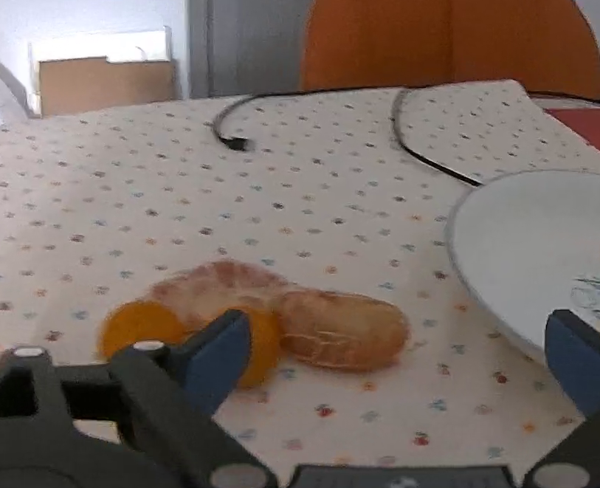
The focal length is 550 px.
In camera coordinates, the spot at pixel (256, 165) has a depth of 43.3 cm.
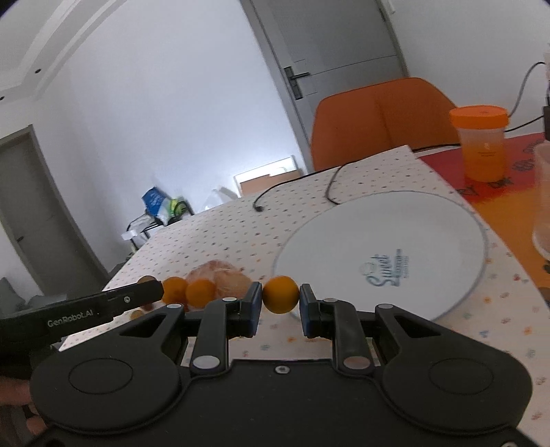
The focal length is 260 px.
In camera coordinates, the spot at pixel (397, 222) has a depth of 27.6 cm.
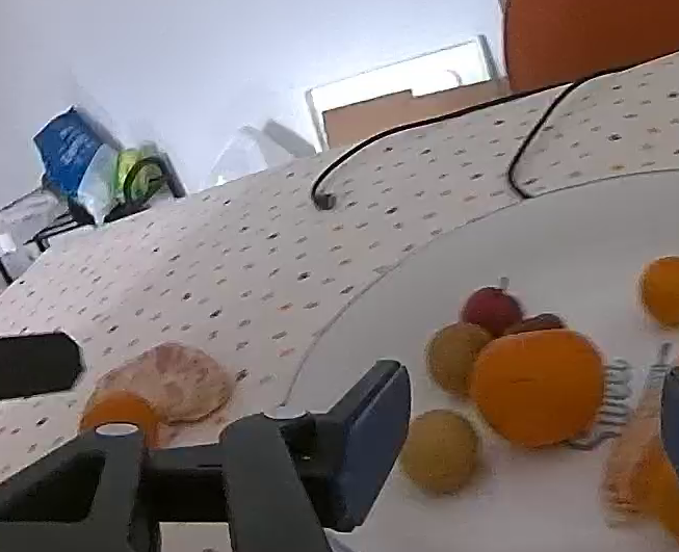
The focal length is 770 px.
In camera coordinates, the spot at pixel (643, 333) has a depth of 26.8 cm.
